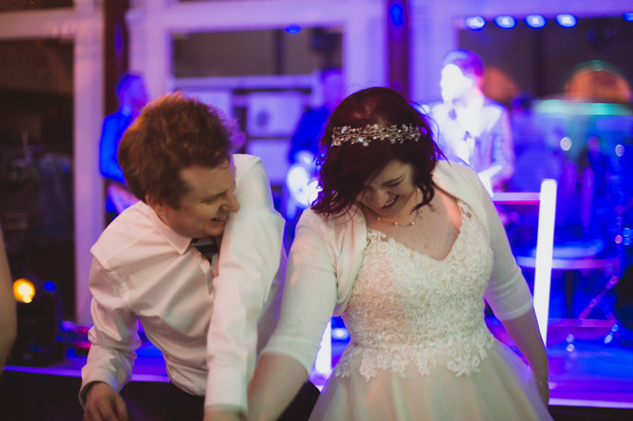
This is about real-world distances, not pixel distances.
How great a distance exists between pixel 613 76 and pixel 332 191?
415 centimetres

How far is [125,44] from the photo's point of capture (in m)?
4.39

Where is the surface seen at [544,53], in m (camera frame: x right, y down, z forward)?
(2.07, -1.42, 4.18)

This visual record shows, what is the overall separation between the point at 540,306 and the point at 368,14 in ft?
9.90

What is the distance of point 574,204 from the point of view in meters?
3.94

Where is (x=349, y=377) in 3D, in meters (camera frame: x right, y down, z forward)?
(0.08, 0.43, 1.17)

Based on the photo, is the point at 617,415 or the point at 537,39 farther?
the point at 537,39

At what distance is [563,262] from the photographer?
11.0 feet

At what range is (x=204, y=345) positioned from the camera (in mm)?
1151

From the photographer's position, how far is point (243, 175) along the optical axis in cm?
112

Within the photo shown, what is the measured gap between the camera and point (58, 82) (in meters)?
4.57

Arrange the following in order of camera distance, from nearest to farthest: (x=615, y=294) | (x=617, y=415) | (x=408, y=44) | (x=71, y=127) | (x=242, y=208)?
(x=242, y=208) → (x=617, y=415) → (x=615, y=294) → (x=408, y=44) → (x=71, y=127)

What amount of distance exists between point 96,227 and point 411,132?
4197 millimetres

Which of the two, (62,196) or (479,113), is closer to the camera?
(479,113)

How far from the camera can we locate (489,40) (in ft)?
13.5

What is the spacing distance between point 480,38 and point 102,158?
3.33m

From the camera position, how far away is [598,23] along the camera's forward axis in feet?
13.0

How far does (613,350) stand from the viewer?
3174 mm

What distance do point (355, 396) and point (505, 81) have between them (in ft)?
12.8

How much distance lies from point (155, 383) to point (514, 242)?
2.69 m

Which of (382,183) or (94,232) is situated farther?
(94,232)

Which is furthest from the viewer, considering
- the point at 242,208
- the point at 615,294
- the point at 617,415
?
the point at 615,294

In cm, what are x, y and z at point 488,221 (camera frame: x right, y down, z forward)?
(49, 3, 130)
